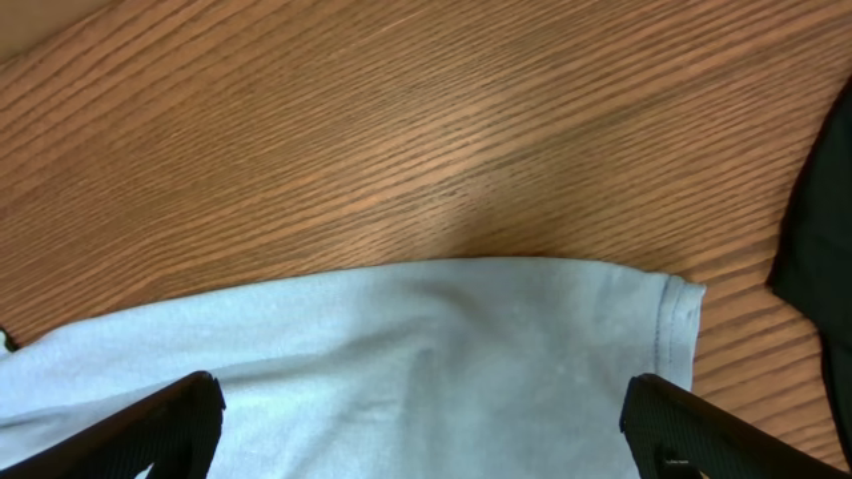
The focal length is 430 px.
Operator: How far ahead along the tool axis is the fabric at 445,367 from the TCP?
Robot: 10.5cm
Operator: Where does the fabric at 445,367 sit, left or right, with respect to the gripper?
Robot: right
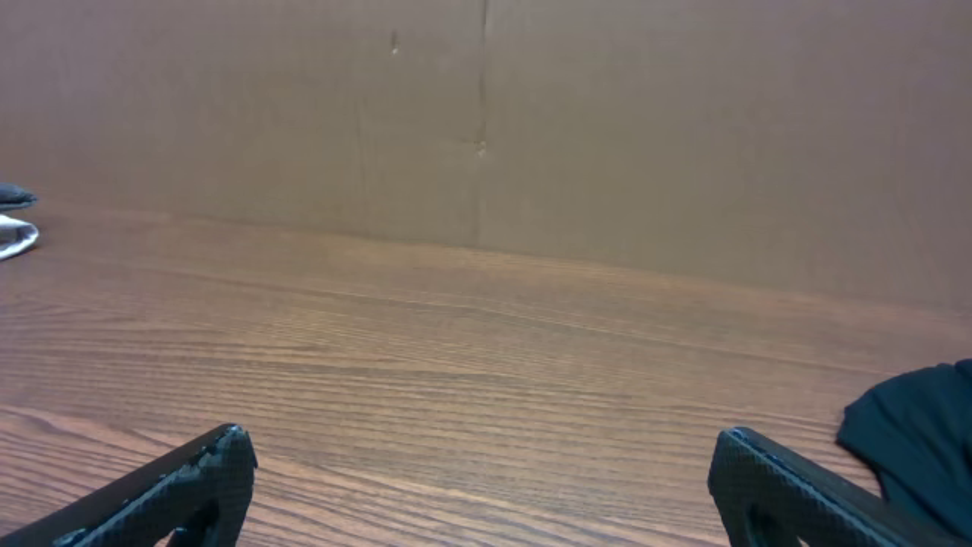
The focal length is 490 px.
Operator: How far ahead along the tool axis is the fabric at 905,430 from the TCP?
Robot: 21.2cm
Operator: Where does the fabric at 905,430 sit, left or right, with respect to the gripper?
Robot: right
